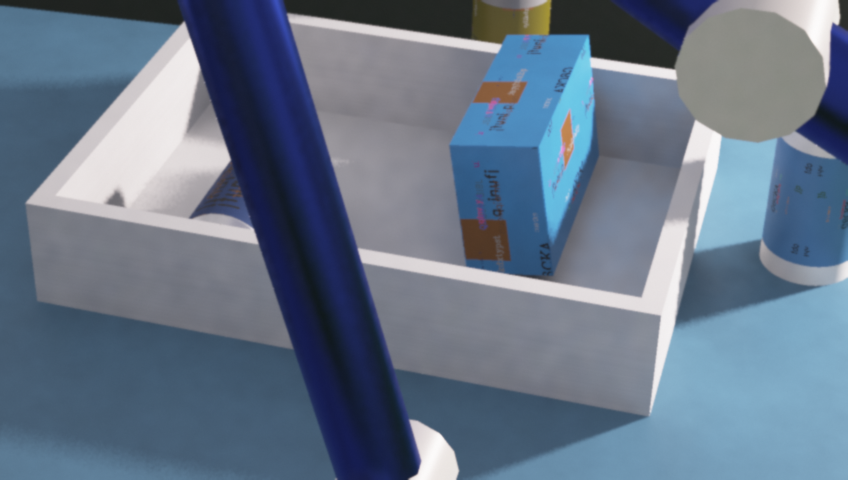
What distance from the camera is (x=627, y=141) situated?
4.258ft

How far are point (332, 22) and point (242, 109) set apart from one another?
626 mm

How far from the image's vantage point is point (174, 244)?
1.09 meters

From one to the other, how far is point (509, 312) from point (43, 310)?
12.13 inches

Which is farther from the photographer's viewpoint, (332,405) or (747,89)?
(332,405)

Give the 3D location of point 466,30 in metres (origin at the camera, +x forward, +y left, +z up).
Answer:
(1.737, -0.042, 0.205)

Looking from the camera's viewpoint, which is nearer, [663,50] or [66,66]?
[66,66]

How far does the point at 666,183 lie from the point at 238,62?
24.98 inches

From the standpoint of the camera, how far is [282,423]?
105.1 cm

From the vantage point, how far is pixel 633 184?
4.193 ft

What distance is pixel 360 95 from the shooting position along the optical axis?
4.392 ft

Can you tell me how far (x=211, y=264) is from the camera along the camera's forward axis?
3.584 feet

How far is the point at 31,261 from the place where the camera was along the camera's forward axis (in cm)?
118.5

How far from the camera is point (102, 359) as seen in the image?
1.10 m

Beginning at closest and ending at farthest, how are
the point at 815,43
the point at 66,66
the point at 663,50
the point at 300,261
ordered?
1. the point at 815,43
2. the point at 300,261
3. the point at 66,66
4. the point at 663,50

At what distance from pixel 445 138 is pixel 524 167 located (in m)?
0.21

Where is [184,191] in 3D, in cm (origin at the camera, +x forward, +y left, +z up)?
(125.7, 17.0, 3.4)
